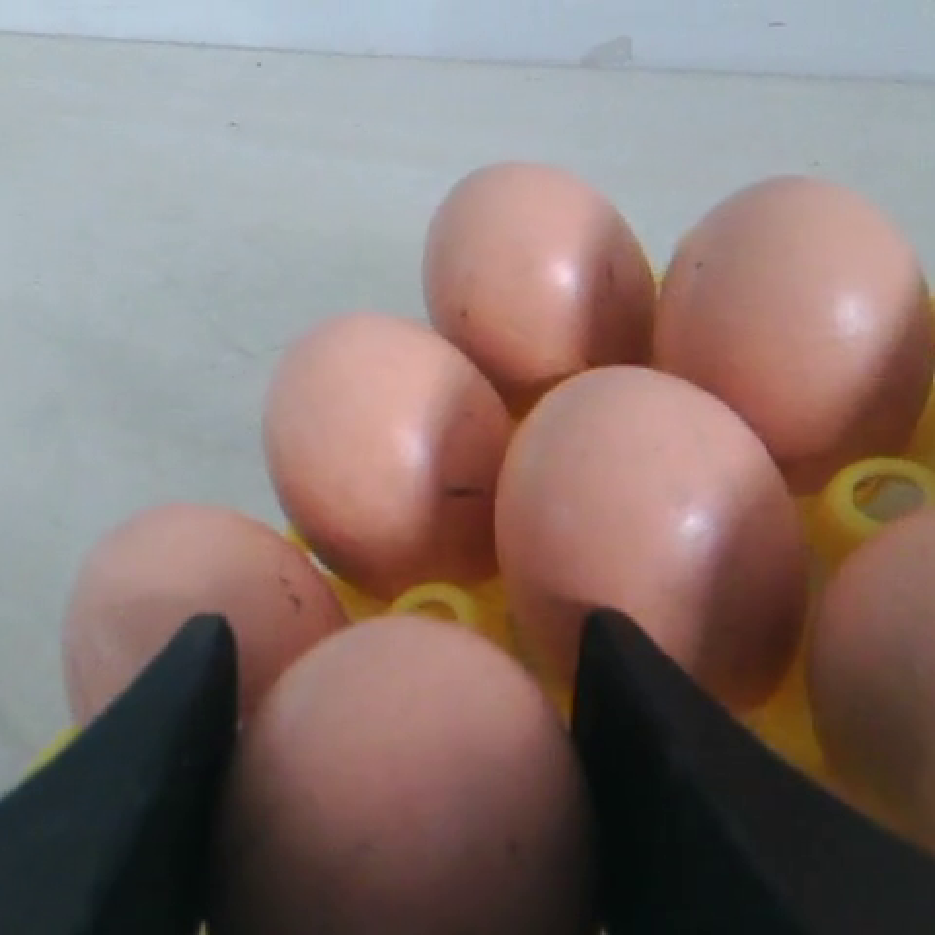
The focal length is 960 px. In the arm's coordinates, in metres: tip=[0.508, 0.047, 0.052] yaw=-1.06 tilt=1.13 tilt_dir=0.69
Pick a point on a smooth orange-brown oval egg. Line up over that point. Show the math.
Smooth orange-brown oval egg: pixel (400, 799)
Spot straight below the gripper: (409, 682)
Error right in the picture ≈ 0.007 m
Error up in the picture ≈ -0.024 m
Picture right, in the arm's axes = (cos(yaw), sin(yaw)) = (cos(-1.06), sin(-1.06)) = (0.489, -0.872)
Picture up, in the arm's axes = (-sin(yaw), cos(yaw)) = (0.872, 0.489)
Move = error right * picture right + error up * picture up = 0.007 * (0.489, -0.872) + (-0.024) * (0.872, 0.489) = (-0.018, -0.018) m
Target = tip + move = (0.508, 0.047) + (-0.018, -0.018) = (0.490, 0.029) m
Length of the move = sqrt((-0.018)^2 + (-0.018)^2) = 0.025 m
Lined up before the move (within 0.02 m)? 0.025 >= 0.02, so no
